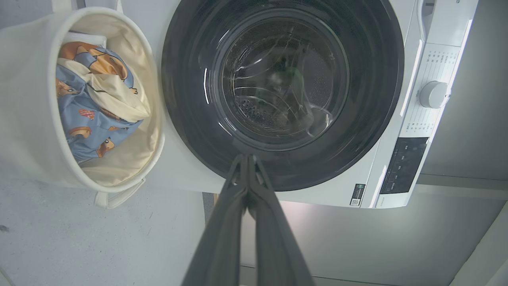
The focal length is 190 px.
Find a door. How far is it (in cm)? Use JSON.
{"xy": [277, 91], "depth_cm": 45.9}
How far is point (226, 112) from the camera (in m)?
0.48
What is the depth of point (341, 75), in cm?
40.8
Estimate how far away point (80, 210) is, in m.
0.50
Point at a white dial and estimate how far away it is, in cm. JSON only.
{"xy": [433, 94], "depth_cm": 38.6}
